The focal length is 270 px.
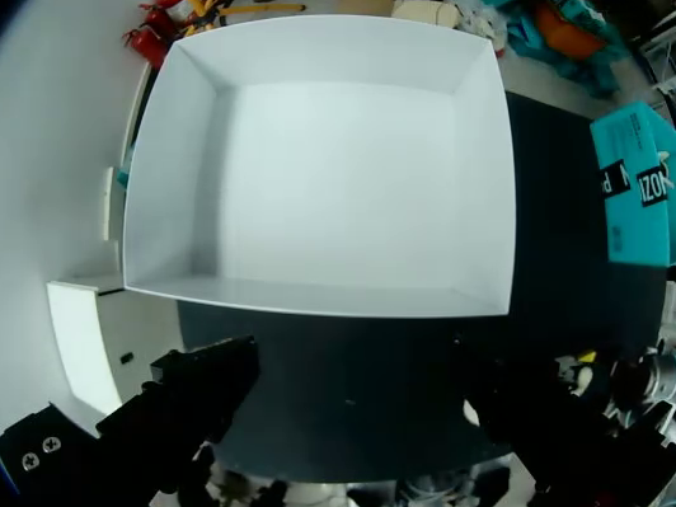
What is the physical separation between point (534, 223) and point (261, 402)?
0.505 metres

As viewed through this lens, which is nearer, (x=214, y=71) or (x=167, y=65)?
(x=167, y=65)

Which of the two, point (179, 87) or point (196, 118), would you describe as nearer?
point (179, 87)

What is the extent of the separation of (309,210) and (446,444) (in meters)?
0.445

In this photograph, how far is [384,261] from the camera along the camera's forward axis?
343mm

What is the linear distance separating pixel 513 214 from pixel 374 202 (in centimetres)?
18.3

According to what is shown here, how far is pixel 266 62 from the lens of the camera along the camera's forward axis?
0.935 feet

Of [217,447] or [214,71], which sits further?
[217,447]

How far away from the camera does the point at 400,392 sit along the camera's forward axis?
350mm

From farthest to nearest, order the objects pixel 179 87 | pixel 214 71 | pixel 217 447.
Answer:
pixel 217 447 > pixel 214 71 > pixel 179 87

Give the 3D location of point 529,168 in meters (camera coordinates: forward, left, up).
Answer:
(0.328, -0.298, 0.133)

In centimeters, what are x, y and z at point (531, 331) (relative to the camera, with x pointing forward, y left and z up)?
(33.8, -30.9, -12.8)

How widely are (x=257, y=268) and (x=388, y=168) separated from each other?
0.720ft

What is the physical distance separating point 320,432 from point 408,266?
0.294 m

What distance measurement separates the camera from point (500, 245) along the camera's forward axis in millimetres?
218

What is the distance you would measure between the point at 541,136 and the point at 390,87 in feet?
0.889

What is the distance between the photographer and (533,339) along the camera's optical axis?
1.109 feet

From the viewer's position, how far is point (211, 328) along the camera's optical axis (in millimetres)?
358

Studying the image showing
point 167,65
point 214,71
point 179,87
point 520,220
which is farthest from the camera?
point 520,220

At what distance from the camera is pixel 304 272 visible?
0.348 metres

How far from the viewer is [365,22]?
20.3 centimetres

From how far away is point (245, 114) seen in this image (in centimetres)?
34.3

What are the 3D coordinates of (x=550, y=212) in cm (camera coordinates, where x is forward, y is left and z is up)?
(32.9, -34.0, 6.4)
